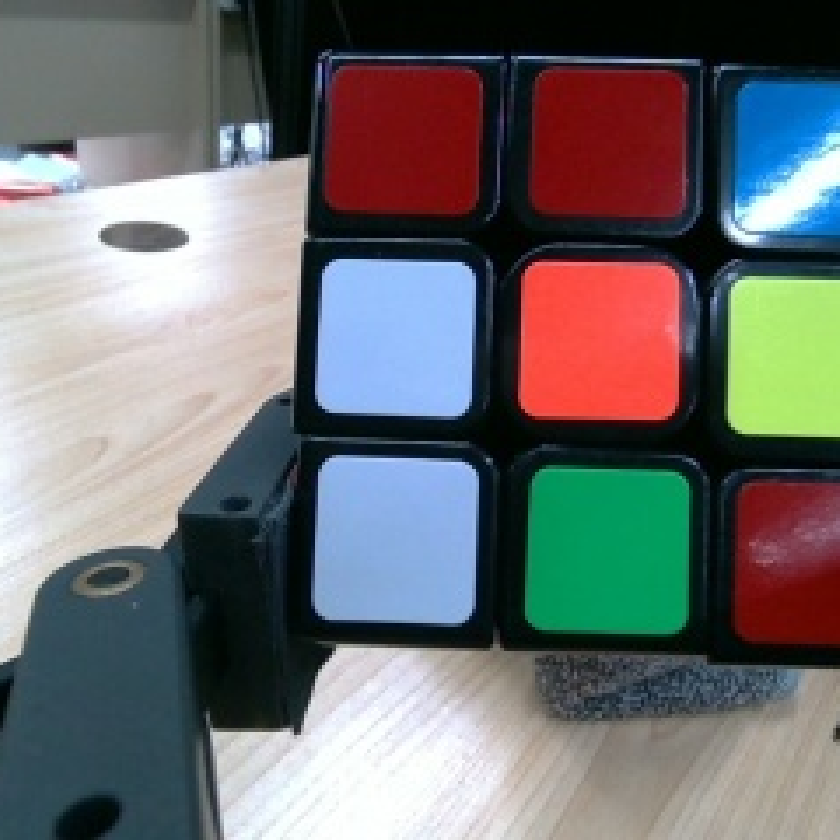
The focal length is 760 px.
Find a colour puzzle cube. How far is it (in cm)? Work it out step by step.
Location: (600, 379)
Edges: (593, 649), (604, 61)
Span in pixels = √((604 − 593)² + (649 − 61)²) = 588 px
Real span ≈ 6.1 cm
Depth = focal length × real span ÷ span in pixels = 760 × 6.1 ÷ 588 = 7.9 cm
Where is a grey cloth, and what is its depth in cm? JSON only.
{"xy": [600, 687], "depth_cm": 22.9}
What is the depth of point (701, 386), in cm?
7.8
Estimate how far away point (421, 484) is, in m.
0.080
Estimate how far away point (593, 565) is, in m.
0.078
